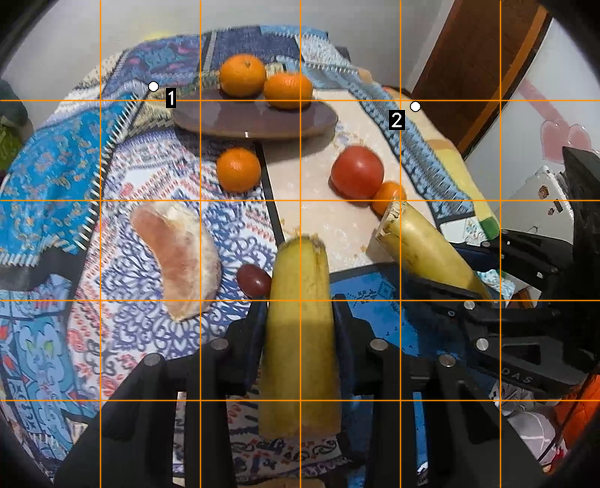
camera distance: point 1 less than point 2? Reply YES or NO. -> YES.
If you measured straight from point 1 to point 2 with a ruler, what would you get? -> Around 0.477 meters.
